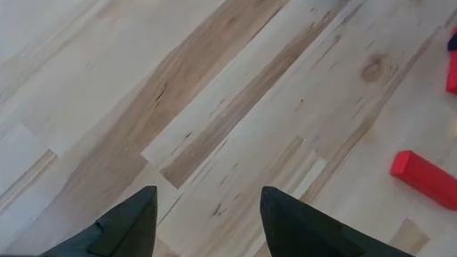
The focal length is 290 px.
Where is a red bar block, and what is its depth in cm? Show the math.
Pixel: (413, 170)
Endpoints: (425, 193), (440, 168)
Size in pixels = √((440 - 425)² + (193 - 168)²) = 29 px
True size ≈ 2.7 cm
Distance from the camera = focal length · true size / size in pixels = 290 · 2.7 / 29 = 27.0 cm
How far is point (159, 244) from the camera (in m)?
0.241
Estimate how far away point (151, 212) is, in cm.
9.0
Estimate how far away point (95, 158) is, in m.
0.241
